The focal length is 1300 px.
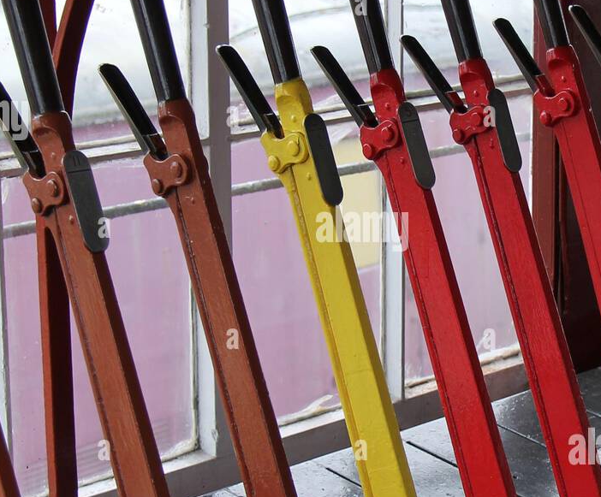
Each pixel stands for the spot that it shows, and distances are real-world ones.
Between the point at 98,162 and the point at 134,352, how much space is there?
928 mm

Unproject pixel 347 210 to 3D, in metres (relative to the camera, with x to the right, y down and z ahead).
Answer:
(0.16, -0.13, 4.41)

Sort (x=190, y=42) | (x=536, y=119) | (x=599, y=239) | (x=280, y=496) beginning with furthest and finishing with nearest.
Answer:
1. (x=536, y=119)
2. (x=190, y=42)
3. (x=599, y=239)
4. (x=280, y=496)

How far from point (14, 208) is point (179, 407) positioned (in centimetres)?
75

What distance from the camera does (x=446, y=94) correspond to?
205 cm

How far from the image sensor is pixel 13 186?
3599mm

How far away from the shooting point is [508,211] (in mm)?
2091

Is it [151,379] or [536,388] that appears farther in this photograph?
[151,379]

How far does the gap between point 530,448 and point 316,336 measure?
4.81 ft

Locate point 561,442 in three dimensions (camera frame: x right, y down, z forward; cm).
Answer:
(42, 32, 210)

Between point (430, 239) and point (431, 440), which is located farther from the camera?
point (431, 440)

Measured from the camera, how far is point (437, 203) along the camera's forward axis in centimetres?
531

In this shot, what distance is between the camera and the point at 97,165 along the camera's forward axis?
3.55 metres

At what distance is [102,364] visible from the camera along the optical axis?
1720 mm

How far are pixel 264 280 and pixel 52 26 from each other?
81.3 inches

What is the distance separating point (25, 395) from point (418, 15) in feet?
5.90

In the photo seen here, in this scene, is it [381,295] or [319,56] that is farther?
[381,295]

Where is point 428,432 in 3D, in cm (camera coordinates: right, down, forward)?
(37, 53, 370)

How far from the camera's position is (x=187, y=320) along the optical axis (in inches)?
151

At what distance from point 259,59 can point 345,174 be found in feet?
1.58

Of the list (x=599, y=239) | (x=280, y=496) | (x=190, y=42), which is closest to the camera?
(x=280, y=496)

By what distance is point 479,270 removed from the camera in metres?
5.07

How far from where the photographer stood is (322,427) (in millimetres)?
4020
